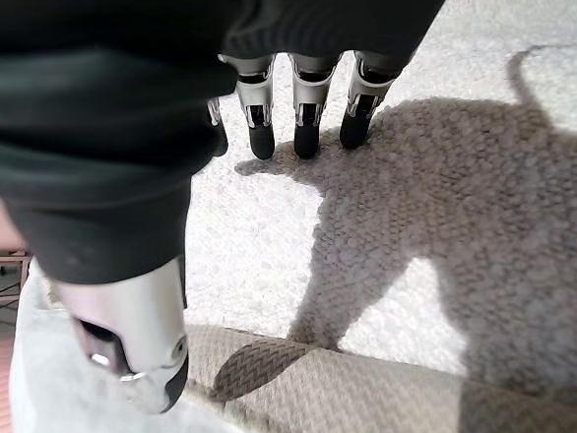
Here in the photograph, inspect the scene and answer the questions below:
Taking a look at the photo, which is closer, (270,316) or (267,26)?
(267,26)

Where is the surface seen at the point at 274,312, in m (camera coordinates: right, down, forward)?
(-0.007, 0.049, 0.157)

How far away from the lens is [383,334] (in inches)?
5.41

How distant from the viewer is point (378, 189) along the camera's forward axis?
0.541 ft

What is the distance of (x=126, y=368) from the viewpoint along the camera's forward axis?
0.253ft

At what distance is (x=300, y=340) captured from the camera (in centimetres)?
14.4

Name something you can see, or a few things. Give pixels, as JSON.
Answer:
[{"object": "textured beige blanket", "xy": [382, 263]}]

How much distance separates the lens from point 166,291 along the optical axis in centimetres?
7.5

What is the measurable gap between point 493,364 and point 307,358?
0.234 feet

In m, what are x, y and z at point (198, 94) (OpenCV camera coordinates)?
(-0.017, -0.022, 0.058)

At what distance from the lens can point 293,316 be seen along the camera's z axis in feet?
0.50

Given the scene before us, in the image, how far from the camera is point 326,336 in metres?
0.14

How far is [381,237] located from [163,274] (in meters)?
0.11

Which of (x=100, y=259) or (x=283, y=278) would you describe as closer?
(x=100, y=259)

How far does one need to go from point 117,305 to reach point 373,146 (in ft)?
0.49

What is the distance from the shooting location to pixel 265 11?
0.07 meters

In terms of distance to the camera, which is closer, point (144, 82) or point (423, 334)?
point (144, 82)

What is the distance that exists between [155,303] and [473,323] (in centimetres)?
12.6
